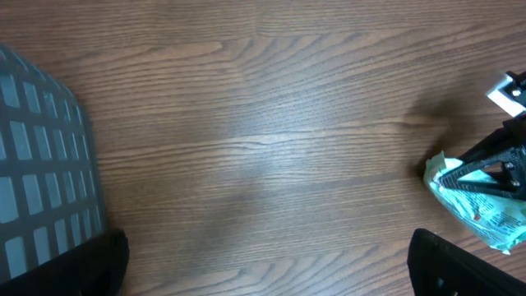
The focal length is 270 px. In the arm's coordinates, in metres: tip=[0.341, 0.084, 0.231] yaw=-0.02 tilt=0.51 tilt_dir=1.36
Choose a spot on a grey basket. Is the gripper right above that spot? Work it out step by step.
Grey basket: pixel (52, 201)
Going straight down, the gripper lands at: (241, 184)
Gap right in the picture ≈ -0.146 m
Gap up in the picture ≈ -0.003 m
Picture right, in the arm's axes = (cos(yaw), sin(yaw)) = (cos(-0.02), sin(-0.02)) = (1.000, -0.020)
Picture up, in the arm's axes = (-sin(yaw), cos(yaw)) = (0.020, 1.000)
Move = gap right × picture right + gap up × picture up = -0.146 × (1.000, -0.020) + (-0.003) × (0.020, 1.000) = (-0.146, 0.000) m
Target = tip + move = (0.341, 0.084) + (-0.146, 0.000) = (0.195, 0.084) m
Length of the move = √((-0.146)² + 0.000²) = 0.146 m
Lined up (within 0.02 m)? 0.146 ≥ 0.02, so no
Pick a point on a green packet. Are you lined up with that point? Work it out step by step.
Green packet: pixel (491, 214)
Going straight down, the gripper lands at: (241, 184)
Gap right in the picture ≈ 0.268 m
Gap up in the picture ≈ -0.025 m
Picture right, in the arm's axes = (cos(yaw), sin(yaw)) = (cos(-0.02), sin(-0.02)) = (1.000, -0.020)
Picture up, in the arm's axes = (-sin(yaw), cos(yaw)) = (0.020, 1.000)
Move = gap right × picture right + gap up × picture up = 0.268 × (1.000, -0.020) + (-0.025) × (0.020, 1.000) = (0.268, -0.030) m
Target = tip + move = (0.341, 0.084) + (0.268, -0.030) = (0.609, 0.054) m
Length of the move = √(0.268² + (-0.030)²) = 0.270 m
Lined up (within 0.02 m)? 0.270 ≥ 0.02, so no
